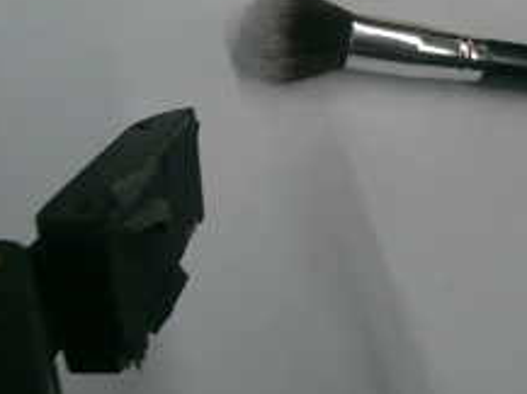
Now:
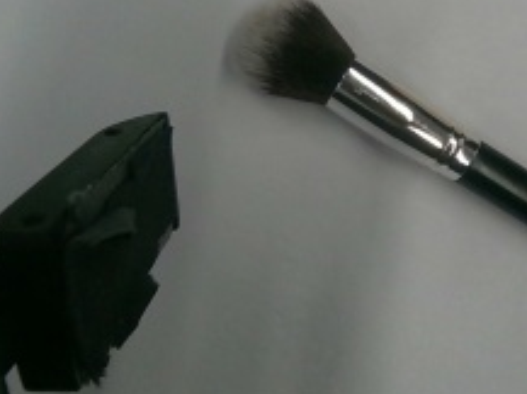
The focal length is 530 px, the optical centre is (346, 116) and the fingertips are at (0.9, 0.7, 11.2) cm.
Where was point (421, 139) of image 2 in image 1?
[435, 55]
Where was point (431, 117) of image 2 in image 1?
[435, 34]
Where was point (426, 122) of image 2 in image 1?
[433, 40]
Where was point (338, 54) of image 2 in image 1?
[339, 21]
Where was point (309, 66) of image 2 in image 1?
[318, 37]
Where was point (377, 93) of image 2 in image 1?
[384, 35]
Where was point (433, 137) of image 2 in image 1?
[445, 49]
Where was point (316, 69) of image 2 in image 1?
[325, 42]
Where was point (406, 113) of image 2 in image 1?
[414, 40]
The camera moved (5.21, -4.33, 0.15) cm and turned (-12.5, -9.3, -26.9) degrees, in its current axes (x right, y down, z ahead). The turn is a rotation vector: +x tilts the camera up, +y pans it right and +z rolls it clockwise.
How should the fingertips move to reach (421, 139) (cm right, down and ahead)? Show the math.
Match in image 1: (435, 55)
Lens distortion: small
With the camera's turn undone = (435, 55) rotated by (12.5, 9.3, 26.9) degrees = (578, 5)
Disparity in x = 578 − 421 = 157 px
Pixels from centre = 578 − 346 = 232 px
Depth = (focal length × move right − pixels from centre × move ahead) / disparity = (530 × 5.21 − 232 × 0.15) / 157 = (2761.3 − 34.8) / 157 = 2726.5 / 157 = 17.4 cm
Right of the camera = (x − centre x) × depth / focal length = (421 − 346) × 17.4 / 530 = 2.5 cm
Down from the camera = (y − centre y) × depth / focal length = (139 − 116) × 17.4 / 530 = 0.8 cm
Offset = (right, down, depth) − fingertips = (2.5, 0.8, 17.4) − (0.9, 0.7, 11.2) = (1.6, 0.1, 6.2) cm
Between the fingers? no
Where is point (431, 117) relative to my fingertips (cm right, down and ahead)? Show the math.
Match in image 1: (435, 34)
Lens distortion: small
With the camera's turn undone = (435, 34) rotated by (12.5, 9.3, 26.9) degrees = (590, -16)
Disparity in x = 590 − 431 = 159 px
Pixels from centre = 590 − 346 = 244 px
Depth = (focal length × move right − pixels from centre × move ahead) / disparity = (530 × 5.21 − 244 × 0.15) / 159 = (2761.3 − 36.6) / 159 = 2724.7 / 159 = 17.1 cm
Right of the camera = (x − centre x) × depth / focal length = (431 − 346) × 17.1 / 530 = 2.7 cm
Down from the camera = (y − centre y) × depth / focal length = (117 − 116) × 17.1 / 530 = 0.0 cm
Offset = (right, down, depth) − fingertips = (2.7, 0.0, 17.1) − (0.9, 0.7, 11.2) = (1.8, -0.7, 5.9) cm
Between the fingers? no
